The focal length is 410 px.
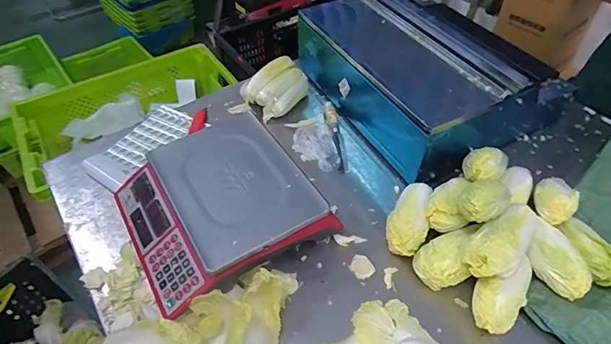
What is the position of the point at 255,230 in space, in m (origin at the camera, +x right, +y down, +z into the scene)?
(-0.078, 0.091, 0.641)

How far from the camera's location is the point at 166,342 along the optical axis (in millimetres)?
601

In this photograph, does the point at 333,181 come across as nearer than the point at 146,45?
Yes

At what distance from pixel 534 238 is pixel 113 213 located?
741 millimetres

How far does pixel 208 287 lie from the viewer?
0.612 meters

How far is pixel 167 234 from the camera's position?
2.214ft

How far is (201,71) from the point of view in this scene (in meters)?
1.330

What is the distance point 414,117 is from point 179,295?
1.563ft

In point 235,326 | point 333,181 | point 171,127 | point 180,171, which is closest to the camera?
point 235,326

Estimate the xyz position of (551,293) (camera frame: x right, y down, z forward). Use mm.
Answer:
(386, 190, 651)

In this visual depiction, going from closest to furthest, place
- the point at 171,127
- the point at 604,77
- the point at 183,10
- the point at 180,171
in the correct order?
the point at 180,171, the point at 171,127, the point at 604,77, the point at 183,10

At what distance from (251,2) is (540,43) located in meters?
1.513

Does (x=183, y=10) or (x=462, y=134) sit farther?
(x=183, y=10)

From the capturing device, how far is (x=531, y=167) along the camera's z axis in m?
0.858

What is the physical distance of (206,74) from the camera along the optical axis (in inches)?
52.99

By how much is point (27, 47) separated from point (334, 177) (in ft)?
4.654

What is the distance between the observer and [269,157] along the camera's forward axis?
2.432 ft

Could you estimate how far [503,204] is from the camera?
0.661 meters

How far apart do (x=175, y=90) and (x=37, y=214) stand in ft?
2.399

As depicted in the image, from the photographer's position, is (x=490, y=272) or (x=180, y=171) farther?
(x=180, y=171)

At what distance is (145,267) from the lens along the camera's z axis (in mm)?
673

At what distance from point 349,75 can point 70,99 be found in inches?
30.60

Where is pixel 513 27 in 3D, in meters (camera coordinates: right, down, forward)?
(0.767, -0.535, 1.530)
